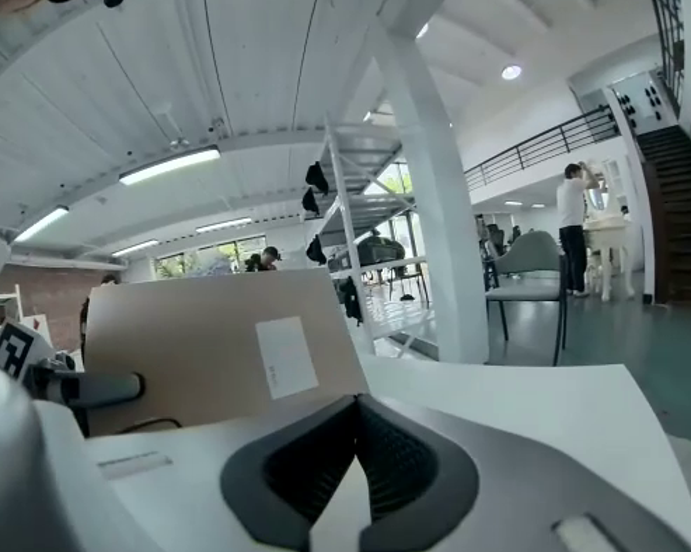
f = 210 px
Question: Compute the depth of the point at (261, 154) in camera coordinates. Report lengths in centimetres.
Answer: 274.5 centimetres.

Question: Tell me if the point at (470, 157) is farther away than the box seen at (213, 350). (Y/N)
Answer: Y.

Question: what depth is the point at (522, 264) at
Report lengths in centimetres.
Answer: 116.2 centimetres.

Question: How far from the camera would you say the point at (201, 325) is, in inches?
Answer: 8.6 inches.

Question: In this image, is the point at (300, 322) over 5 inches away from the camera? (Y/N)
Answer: Y.

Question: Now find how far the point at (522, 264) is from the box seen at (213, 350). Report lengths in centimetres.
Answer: 164.3 centimetres.

